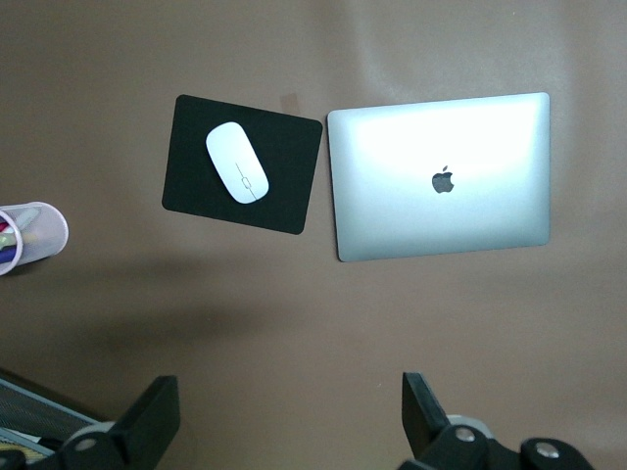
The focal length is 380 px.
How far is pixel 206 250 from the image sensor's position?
0.554m

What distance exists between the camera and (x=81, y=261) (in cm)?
56.0

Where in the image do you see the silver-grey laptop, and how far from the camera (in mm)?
(441, 176), 527 mm

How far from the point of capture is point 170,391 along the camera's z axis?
0.468ft

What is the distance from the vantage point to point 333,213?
1.782ft

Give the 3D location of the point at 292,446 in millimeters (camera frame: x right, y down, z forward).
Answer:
(-39, 330, 602)

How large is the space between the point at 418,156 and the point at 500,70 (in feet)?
0.518

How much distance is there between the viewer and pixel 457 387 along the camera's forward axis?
1.910 feet

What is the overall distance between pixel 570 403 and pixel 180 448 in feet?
2.029

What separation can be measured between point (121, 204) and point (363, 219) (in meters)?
0.349

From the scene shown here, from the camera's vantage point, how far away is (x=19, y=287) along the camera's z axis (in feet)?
1.861

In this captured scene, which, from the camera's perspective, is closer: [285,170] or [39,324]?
[285,170]

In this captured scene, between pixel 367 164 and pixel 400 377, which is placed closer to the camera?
pixel 367 164

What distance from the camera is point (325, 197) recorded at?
0.540 metres

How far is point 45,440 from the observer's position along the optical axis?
55.0 cm

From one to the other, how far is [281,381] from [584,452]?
1.615ft

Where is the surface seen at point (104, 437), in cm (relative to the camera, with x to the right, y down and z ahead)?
(-6.1, 5.7, 10.8)

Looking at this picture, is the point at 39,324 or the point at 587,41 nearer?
the point at 587,41
